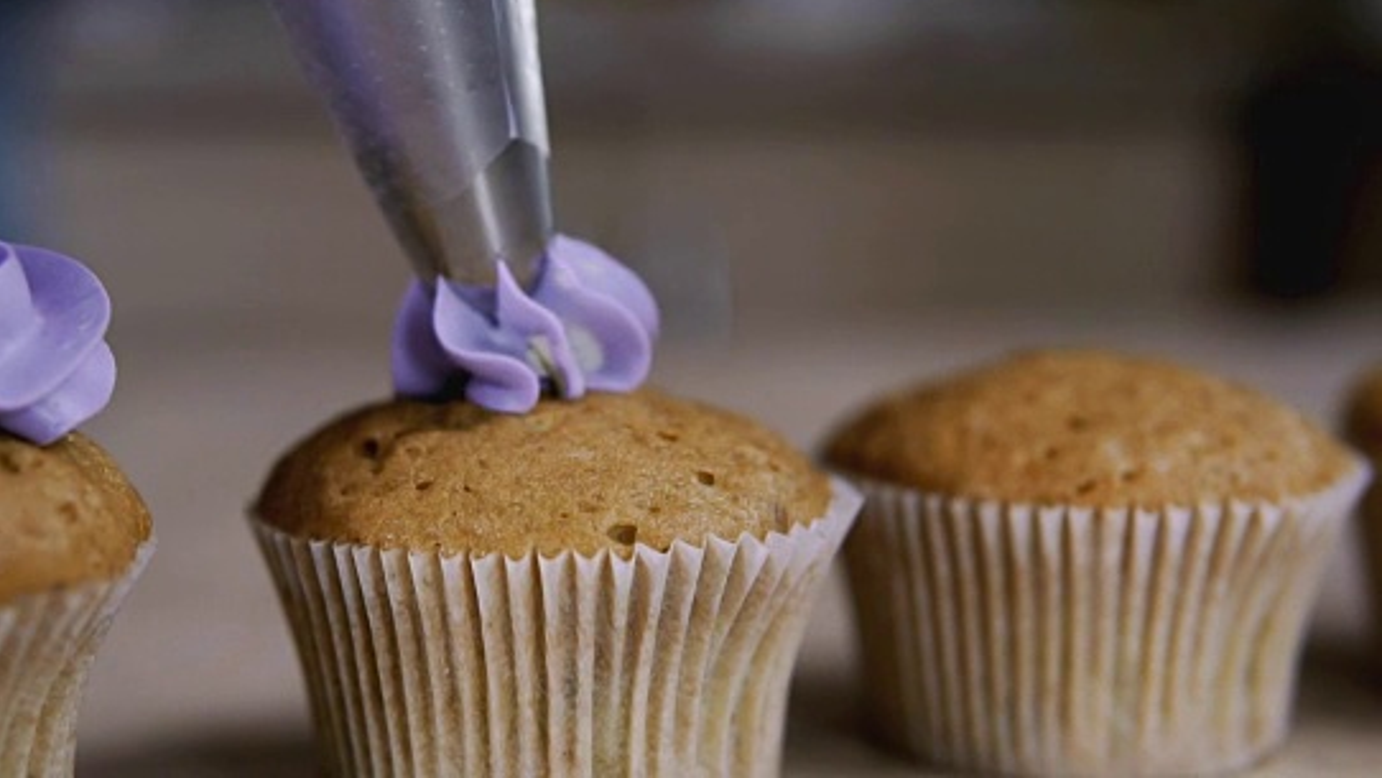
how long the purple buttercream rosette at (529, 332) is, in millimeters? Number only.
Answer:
32
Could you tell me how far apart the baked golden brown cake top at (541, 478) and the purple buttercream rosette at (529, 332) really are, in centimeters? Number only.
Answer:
2.1
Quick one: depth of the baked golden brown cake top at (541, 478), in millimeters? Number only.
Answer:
322
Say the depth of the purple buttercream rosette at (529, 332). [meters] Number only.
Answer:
0.335
